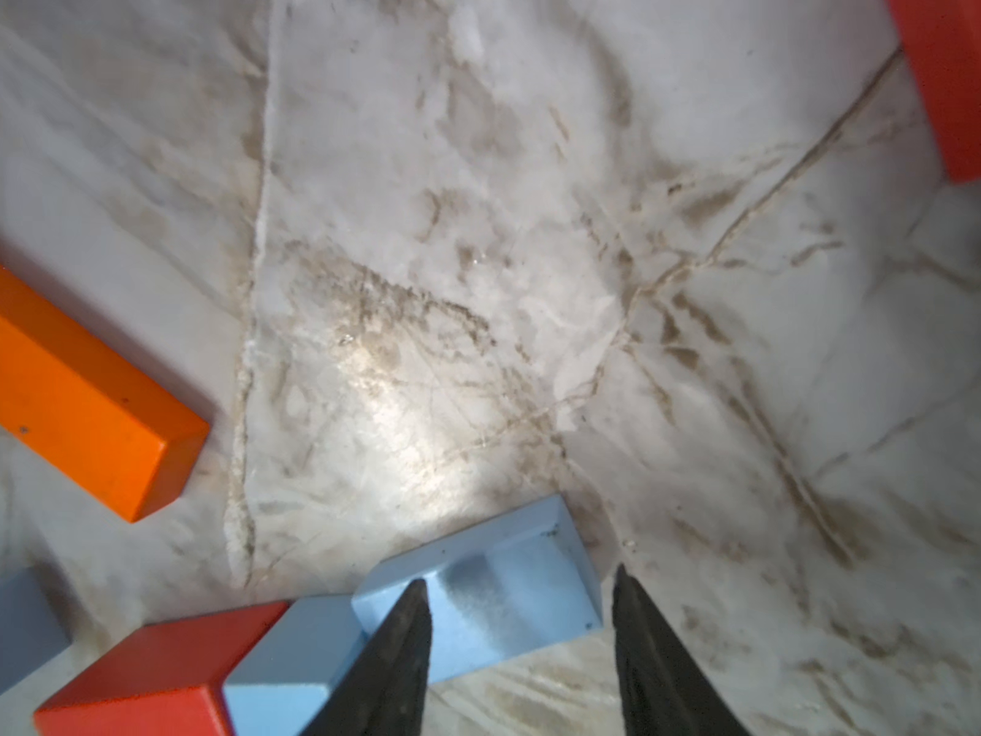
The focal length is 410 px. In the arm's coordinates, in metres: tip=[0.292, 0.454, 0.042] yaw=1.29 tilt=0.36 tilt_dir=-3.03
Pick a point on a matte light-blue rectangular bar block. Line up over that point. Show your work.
Matte light-blue rectangular bar block: pixel (514, 596)
Spot straight below the gripper: (530, 586)
Error right in the picture ≈ -0.004 m
Error up in the picture ≈ -0.003 m
Picture right, in the arm's axes = (cos(yaw), sin(yaw)) = (cos(1.29), sin(1.29)) = (0.277, 0.961)
Picture up, in the arm's axes = (-sin(yaw), cos(yaw)) = (-0.961, 0.277)
Move = error right · picture right + error up · picture up = -0.004 · (0.277, 0.961) + (-0.003) · (-0.961, 0.277) = (0.002, -0.005) m
New position = tip + move = (0.292, 0.454) + (0.002, -0.005) = (0.294, 0.449) m
Length of the move = √(0.002² + (-0.005)²) = 0.005 m
Already lined up (within 0.02 m)? 0.005 < 0.02, so yes
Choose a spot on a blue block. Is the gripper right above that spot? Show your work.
Blue block: pixel (277, 688)
Spot straight below the gripper: (530, 586)
Error right in the picture ≈ -0.058 m
Error up in the picture ≈ -0.021 m
Picture right, in the arm's axes = (cos(yaw), sin(yaw)) = (cos(1.29), sin(1.29)) = (0.277, 0.961)
Picture up, in the arm's axes = (-sin(yaw), cos(yaw)) = (-0.961, 0.277)
Move = error right · picture right + error up · picture up = -0.058 · (0.277, 0.961) + (-0.021) · (-0.961, 0.277) = (0.004, -0.062) m
New position = tip + move = (0.292, 0.454) + (0.004, -0.062) = (0.296, 0.392) m
Length of the move = √(0.004² + (-0.062)²) = 0.062 m
Lined up (within 0.02 m)? 0.062 ≥ 0.02, so no
